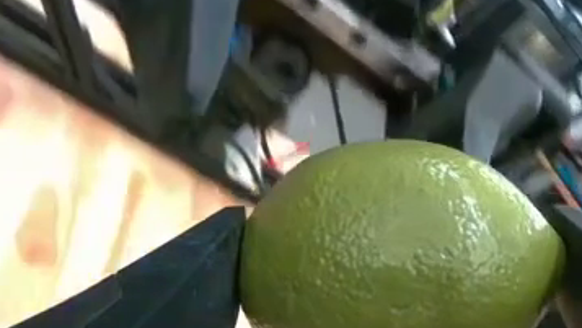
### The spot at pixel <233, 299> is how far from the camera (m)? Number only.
0.098

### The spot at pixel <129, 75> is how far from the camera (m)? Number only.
0.599

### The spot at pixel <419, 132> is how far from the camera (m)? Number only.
0.170

